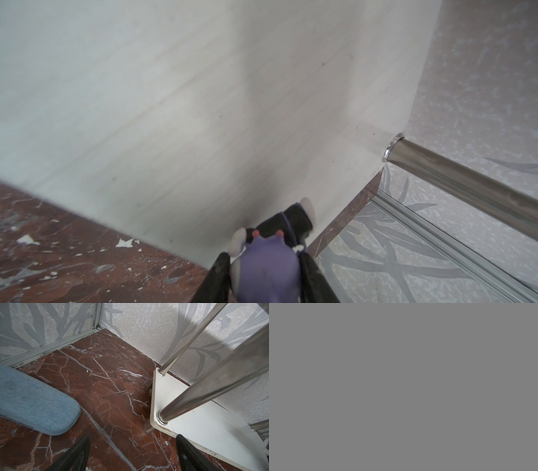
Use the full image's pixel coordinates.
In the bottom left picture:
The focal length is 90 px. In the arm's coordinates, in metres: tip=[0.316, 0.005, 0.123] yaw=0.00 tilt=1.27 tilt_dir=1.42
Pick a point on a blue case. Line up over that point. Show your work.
Blue case: at (36, 401)
Spot straight below the gripper: (103, 460)
Error right in the picture ≈ -0.124 m
Error up in the picture ≈ 0.057 m
Picture right, in the arm's axes = (cos(yaw), sin(yaw)) = (cos(0.00), sin(0.00)) = (1.000, 0.000)
Picture up, in the arm's axes = (-sin(yaw), cos(yaw)) = (0.000, 1.000)
Move = error right × picture right + error up × picture up = -0.124 × (1.000, 0.000) + 0.057 × (0.000, 1.000) = (-0.124, 0.057) m
Target = tip + move = (0.316, 0.005) + (-0.124, 0.057) = (0.192, 0.062) m
Distance to move = √((-0.124)² + 0.057²) = 0.136 m
Lined up before moving (within 0.02 m)? 0.136 ≥ 0.02, so no
